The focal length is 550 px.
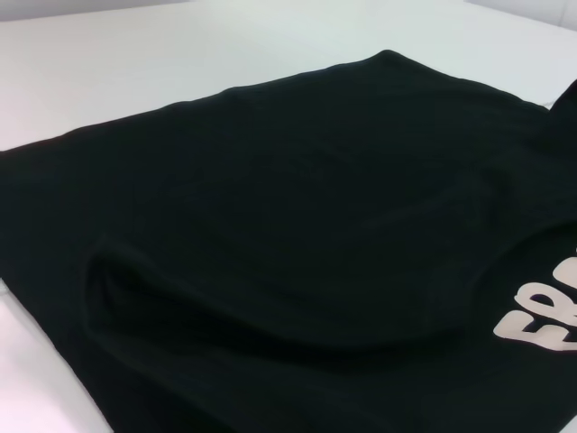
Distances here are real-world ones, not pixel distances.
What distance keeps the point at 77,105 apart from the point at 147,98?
65 millimetres

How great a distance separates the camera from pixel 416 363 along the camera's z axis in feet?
0.888

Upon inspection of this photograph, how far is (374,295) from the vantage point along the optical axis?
0.311m

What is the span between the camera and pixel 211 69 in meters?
0.618

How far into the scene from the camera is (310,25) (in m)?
0.791

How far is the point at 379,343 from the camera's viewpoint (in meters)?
0.280

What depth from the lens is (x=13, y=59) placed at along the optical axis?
0.612 meters

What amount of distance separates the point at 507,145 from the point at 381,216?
17.6cm

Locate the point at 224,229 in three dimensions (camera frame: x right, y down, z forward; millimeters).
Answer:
(-38, 6, 357)

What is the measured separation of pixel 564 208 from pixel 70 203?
348 mm

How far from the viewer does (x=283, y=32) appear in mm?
755

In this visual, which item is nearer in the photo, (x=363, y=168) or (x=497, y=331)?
(x=497, y=331)

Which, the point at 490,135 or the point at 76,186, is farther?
the point at 490,135

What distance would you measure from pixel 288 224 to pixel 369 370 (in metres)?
0.129

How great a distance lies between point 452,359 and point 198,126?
0.307 meters

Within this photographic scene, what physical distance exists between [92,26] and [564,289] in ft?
2.125

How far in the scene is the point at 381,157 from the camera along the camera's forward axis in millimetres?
456

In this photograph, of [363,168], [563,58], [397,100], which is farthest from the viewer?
[563,58]

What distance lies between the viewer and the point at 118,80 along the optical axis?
22.62 inches

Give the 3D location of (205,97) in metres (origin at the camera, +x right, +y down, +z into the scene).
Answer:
(-0.077, -0.121, 0.546)

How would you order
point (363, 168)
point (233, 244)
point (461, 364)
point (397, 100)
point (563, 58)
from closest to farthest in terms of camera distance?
1. point (461, 364)
2. point (233, 244)
3. point (363, 168)
4. point (397, 100)
5. point (563, 58)

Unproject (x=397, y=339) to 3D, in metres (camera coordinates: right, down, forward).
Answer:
(0.059, 0.062, 0.283)

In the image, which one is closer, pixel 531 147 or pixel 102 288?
pixel 102 288
